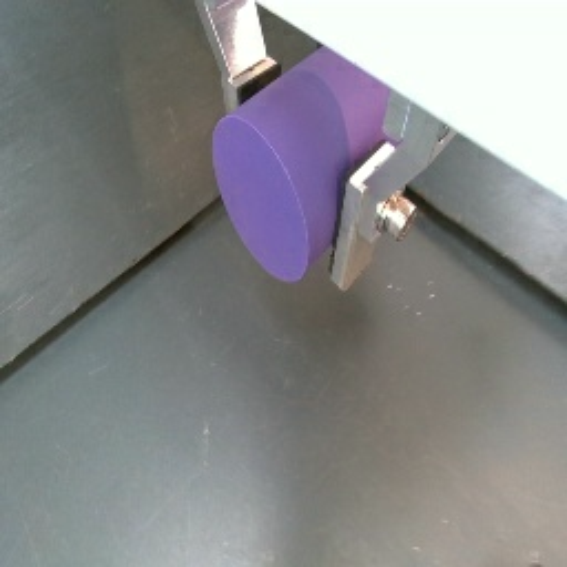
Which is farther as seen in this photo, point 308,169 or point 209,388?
point 209,388

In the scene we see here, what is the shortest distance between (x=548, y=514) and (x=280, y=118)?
168 millimetres

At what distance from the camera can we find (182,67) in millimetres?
213

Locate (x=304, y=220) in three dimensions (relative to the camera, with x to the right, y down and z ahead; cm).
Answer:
(0.9, -1.6, 11.5)

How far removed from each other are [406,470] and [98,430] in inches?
5.79

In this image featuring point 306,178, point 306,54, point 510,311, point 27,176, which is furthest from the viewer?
point 306,54

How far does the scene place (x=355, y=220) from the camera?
4.45 inches

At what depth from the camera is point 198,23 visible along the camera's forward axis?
216 mm

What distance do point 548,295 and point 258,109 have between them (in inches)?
7.41

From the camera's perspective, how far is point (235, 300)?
0.20 meters

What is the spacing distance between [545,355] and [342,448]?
0.12m

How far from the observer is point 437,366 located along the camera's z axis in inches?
7.16

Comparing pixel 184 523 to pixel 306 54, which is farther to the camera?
pixel 306 54

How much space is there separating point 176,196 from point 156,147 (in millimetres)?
24

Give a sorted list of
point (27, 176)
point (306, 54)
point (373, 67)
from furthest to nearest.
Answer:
point (306, 54) → point (27, 176) → point (373, 67)

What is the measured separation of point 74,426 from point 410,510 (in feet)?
0.53

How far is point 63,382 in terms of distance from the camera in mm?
180

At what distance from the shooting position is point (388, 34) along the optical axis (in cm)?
7.2

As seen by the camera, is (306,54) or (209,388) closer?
(209,388)

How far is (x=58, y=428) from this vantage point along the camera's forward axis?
0.17m

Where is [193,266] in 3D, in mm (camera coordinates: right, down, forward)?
(-51, -9, 213)

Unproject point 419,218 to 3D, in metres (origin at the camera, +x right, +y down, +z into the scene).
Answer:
(0.096, -0.034, 0.231)

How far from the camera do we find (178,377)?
7.11 inches
